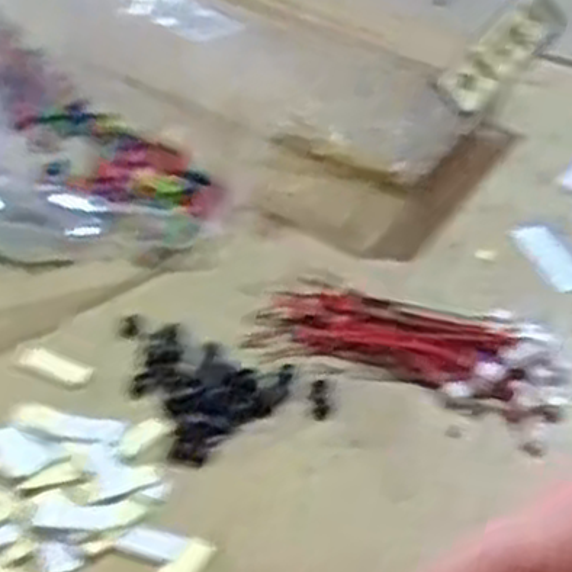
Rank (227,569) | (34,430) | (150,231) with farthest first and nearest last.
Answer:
(150,231) > (34,430) > (227,569)

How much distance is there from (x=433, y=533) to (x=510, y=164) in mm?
243

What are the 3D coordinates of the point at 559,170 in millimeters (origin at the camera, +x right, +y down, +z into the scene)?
(144, -61, 594)

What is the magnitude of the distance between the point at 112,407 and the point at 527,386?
169 mm

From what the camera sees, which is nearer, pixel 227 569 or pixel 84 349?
pixel 227 569

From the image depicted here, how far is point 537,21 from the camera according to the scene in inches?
23.27

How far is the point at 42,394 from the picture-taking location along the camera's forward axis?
18.32 inches

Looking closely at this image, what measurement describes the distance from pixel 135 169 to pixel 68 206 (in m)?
0.078

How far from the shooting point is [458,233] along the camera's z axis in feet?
1.780

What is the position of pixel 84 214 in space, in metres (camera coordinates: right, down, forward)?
(-0.086, -0.030, 0.506)

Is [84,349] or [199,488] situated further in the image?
[84,349]

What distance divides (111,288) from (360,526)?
161mm

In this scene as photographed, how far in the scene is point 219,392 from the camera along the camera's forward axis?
0.461 meters

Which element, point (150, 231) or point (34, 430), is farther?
point (150, 231)

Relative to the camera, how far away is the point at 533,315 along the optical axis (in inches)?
19.77

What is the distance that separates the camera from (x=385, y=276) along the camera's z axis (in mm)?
524

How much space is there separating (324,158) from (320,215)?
0.130 feet

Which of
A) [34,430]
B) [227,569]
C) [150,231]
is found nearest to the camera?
[227,569]

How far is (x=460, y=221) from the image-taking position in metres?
0.548

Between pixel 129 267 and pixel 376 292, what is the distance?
11.0cm

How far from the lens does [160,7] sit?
1.780ft

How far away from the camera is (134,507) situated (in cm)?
42.3

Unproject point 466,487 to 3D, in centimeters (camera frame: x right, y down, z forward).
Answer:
(7.0, 7.9, 43.7)
